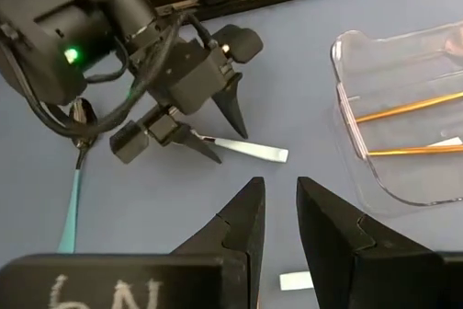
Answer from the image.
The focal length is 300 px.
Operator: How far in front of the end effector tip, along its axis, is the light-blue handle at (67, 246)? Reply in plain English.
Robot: The along-axis distance from the fingertips to the light-blue handle at (67, 246) works out to 17.2 centimeters.
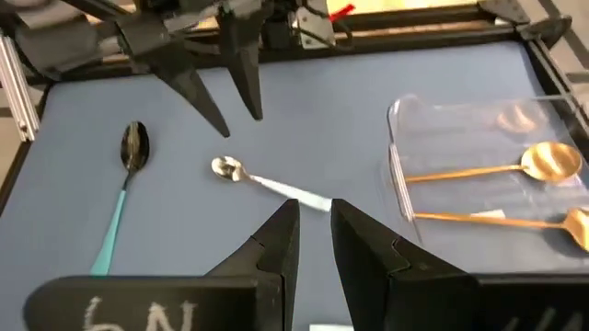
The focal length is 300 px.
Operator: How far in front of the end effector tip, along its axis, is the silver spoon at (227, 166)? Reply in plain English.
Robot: The along-axis distance from the fingertips to the silver spoon at (227, 166) works out to 25.3 centimeters.
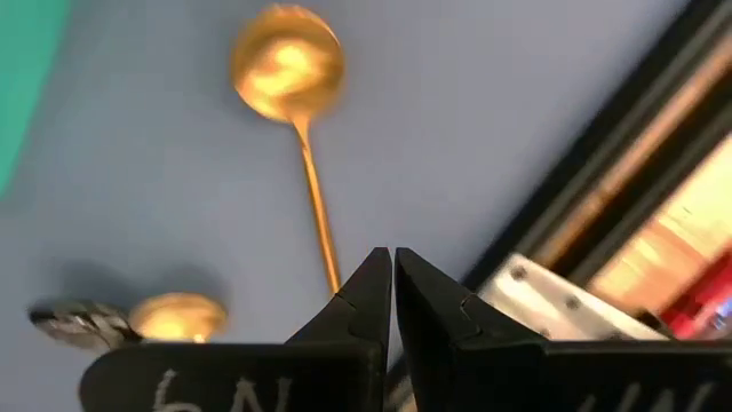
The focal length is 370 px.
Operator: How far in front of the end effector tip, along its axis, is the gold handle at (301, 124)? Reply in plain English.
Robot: The along-axis distance from the fingertips to the gold handle at (301, 124) works out to 8.9 centimeters.
